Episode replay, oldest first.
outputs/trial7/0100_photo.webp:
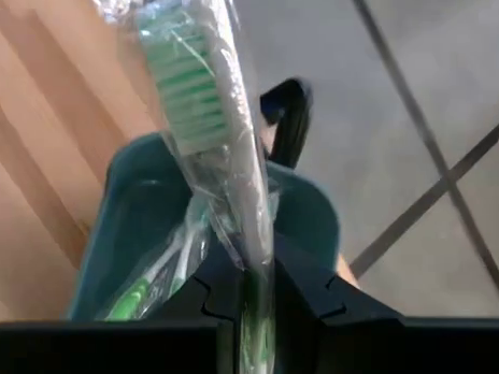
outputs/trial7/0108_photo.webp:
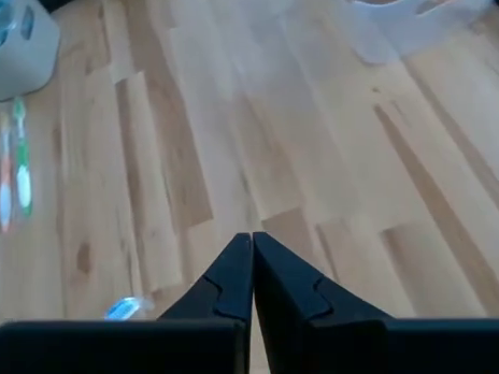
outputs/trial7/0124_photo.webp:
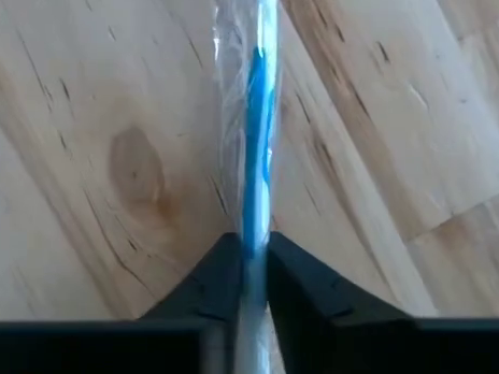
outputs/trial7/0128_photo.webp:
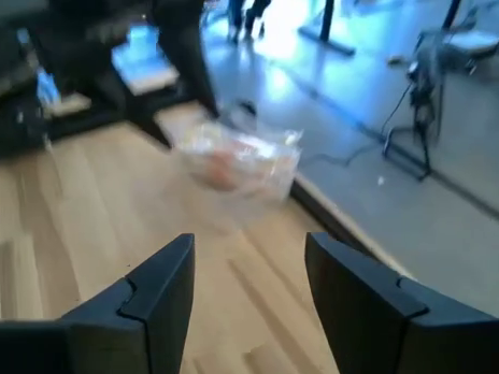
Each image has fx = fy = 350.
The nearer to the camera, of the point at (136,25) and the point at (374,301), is the point at (374,301).
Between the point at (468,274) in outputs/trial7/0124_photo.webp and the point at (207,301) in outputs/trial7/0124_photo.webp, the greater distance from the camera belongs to the point at (468,274) in outputs/trial7/0124_photo.webp.
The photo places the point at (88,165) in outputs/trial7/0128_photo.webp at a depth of 59 cm.
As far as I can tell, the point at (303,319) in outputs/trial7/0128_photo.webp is 39 cm from the camera.
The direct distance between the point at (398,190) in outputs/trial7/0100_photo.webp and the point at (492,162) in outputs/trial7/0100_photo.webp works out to 73 cm.
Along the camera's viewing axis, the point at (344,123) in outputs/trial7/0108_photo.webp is 34 cm out.
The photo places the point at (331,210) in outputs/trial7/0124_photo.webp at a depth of 11 cm.
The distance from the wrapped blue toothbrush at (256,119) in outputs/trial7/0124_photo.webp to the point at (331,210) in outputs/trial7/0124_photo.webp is 4 cm.
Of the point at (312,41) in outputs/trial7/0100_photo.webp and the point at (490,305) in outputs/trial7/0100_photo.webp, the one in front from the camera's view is the point at (312,41) in outputs/trial7/0100_photo.webp.
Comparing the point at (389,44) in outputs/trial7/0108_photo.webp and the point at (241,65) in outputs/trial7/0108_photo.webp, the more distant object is the point at (241,65) in outputs/trial7/0108_photo.webp.
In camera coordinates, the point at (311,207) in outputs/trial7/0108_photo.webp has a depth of 32 cm.
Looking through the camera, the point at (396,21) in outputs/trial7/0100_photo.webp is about 168 cm away.
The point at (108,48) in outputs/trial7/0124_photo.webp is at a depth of 11 cm.
